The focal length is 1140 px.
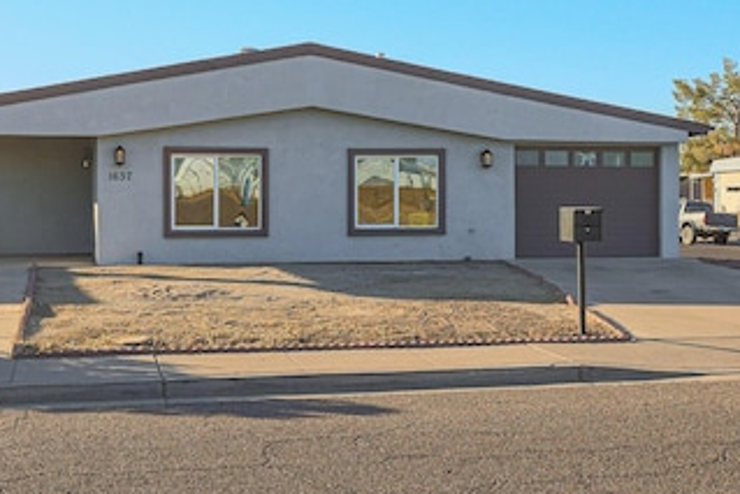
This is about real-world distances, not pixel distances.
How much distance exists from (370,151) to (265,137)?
1.95 m

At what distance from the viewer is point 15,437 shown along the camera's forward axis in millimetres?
8057

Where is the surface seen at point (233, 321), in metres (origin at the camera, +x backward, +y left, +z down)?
(-13.59, 1.63, 0.88)

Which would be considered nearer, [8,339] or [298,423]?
[298,423]

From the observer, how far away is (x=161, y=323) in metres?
13.3

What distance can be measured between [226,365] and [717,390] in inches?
178

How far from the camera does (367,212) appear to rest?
833 inches

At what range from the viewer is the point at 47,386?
32.0 feet

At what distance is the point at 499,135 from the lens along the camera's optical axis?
21.3 meters

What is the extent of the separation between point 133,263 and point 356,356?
386 inches

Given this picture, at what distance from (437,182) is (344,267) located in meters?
2.79

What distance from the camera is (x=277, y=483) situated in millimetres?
6711

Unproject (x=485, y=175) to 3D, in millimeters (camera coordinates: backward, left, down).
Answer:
(-21470, -2198, -1365)

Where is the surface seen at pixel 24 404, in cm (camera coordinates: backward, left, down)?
(-943, 285, 130)

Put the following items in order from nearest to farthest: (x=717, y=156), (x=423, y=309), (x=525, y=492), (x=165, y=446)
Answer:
1. (x=525, y=492)
2. (x=165, y=446)
3. (x=423, y=309)
4. (x=717, y=156)

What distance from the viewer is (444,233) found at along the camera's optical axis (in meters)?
21.4

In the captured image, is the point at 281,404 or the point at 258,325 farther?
the point at 258,325

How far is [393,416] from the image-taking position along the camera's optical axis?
28.9ft

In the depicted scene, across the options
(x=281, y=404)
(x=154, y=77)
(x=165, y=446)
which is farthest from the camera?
(x=154, y=77)

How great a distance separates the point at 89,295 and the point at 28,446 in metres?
8.30

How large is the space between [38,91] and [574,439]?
14.3m

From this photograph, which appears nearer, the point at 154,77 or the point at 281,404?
the point at 281,404

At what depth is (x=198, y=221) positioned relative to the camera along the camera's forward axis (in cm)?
2062
